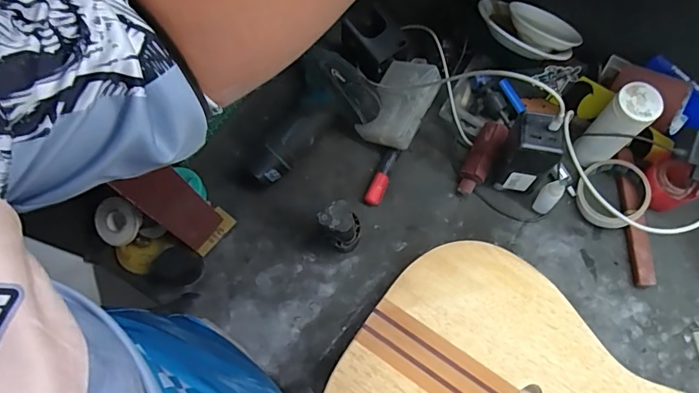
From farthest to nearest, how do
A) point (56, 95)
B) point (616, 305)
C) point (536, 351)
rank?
point (616, 305) → point (536, 351) → point (56, 95)

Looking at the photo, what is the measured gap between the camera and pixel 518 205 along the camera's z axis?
0.580m

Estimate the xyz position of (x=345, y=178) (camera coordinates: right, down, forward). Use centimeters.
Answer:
(-0.2, -2.3, 60.8)

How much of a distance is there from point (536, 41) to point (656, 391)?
0.433 metres

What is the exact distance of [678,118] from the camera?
1.698 ft

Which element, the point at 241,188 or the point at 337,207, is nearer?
the point at 337,207

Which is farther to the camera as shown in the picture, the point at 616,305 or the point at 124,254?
the point at 124,254

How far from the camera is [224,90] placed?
31.8cm

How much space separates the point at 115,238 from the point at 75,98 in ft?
1.087

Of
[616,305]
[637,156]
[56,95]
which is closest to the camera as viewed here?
[56,95]

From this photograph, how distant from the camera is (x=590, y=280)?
0.540 metres

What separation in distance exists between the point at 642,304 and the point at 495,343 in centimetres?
21.0

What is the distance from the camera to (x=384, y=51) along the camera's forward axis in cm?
61.6

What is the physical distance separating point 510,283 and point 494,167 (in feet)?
0.466

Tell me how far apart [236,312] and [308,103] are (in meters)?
0.277

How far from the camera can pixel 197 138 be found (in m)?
0.315

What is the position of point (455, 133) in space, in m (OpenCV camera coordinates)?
(0.149, -0.088, 0.618)

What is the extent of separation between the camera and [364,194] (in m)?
0.601

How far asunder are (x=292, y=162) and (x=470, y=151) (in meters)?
0.233

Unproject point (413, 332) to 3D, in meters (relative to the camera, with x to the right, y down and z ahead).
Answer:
(0.074, 0.153, 0.500)

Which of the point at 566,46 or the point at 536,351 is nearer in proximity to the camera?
the point at 536,351

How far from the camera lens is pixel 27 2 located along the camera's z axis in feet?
0.804

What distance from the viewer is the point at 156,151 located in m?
0.287
